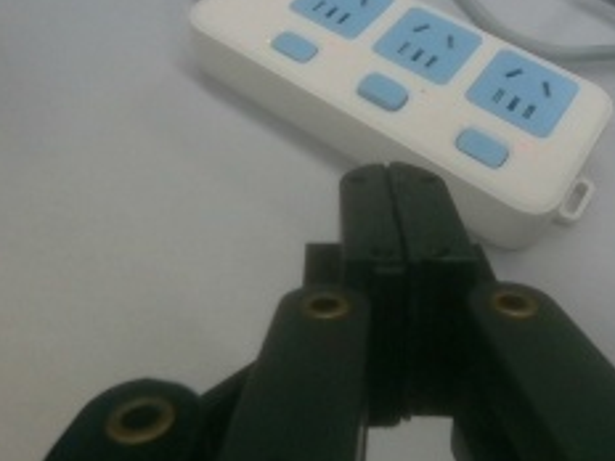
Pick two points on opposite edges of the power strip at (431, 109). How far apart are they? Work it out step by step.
Physical span ≈ 17.7 cm
Edges: (203, 0), (593, 187)
Apparent span = √((593 − 203)² + (187 − 0)²) = 433 px
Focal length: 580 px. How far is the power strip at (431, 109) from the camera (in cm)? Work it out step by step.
Distance = focal length × physical span ÷ apparent span = 580 × 17.7 ÷ 433 = 23.7 cm
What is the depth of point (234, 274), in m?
0.207
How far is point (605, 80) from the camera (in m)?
0.266
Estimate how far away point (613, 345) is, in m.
0.197
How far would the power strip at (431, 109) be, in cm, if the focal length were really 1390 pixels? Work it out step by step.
Distance = focal length × physical span ÷ apparent span = 1390 × 17.7 ÷ 433 = 56.8 cm
